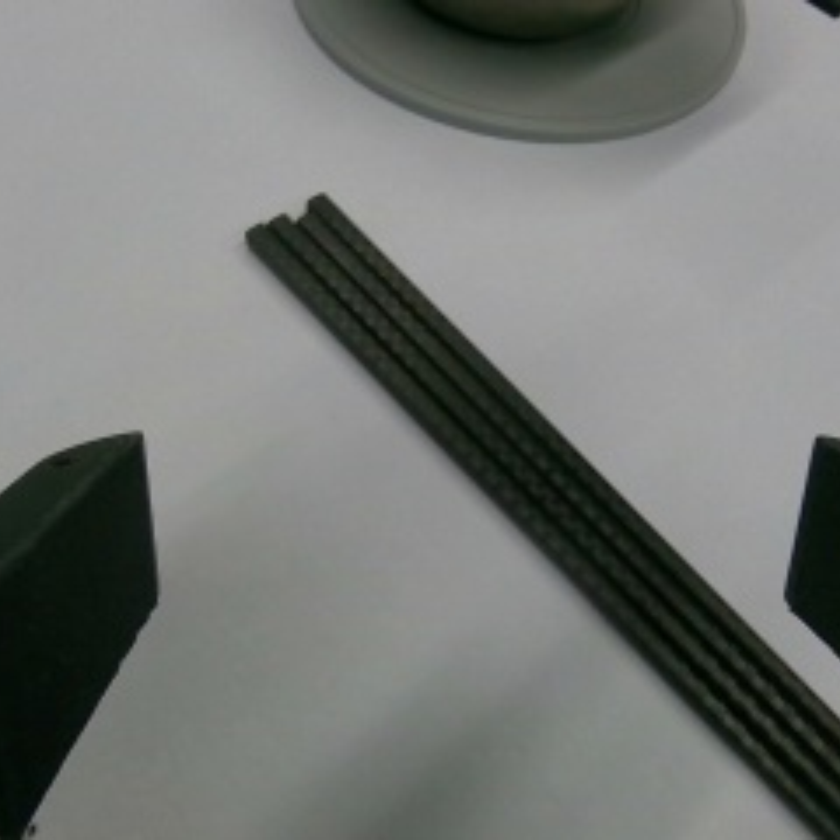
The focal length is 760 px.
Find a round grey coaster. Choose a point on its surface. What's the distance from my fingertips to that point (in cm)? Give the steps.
Where the fingertips would meet: pixel (471, 470), depth ≈ 11.4 cm
Round grey coaster: pixel (603, 85), depth ≈ 23.8 cm
Ahead = object depth - fingertip depth = 23.8 - 11.4 = 12.4 cm
Right of the fingertips ≈ 5.3 cm
Down from the fingertips ≈ -11.3 cm
Total distance = √(ahead² + right² + down²) = √(12.4² + 5.3² + (-11.3)²) = 17.6 cm
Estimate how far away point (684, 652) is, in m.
0.157
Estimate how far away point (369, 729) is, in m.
0.147
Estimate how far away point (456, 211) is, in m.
0.214
